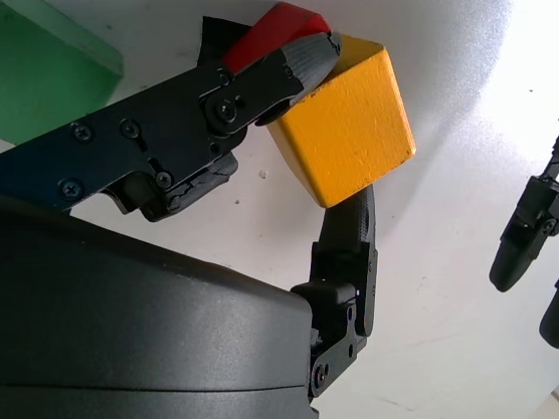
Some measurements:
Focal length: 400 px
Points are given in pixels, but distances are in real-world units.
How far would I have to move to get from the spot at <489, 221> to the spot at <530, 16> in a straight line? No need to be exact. 17 cm.
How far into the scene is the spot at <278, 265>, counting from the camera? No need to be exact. 31 cm.
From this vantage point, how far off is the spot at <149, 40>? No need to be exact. 19 cm.
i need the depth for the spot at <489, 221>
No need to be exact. 36 cm.
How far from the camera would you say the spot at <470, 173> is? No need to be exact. 31 cm.
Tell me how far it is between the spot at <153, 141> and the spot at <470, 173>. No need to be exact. 29 cm.
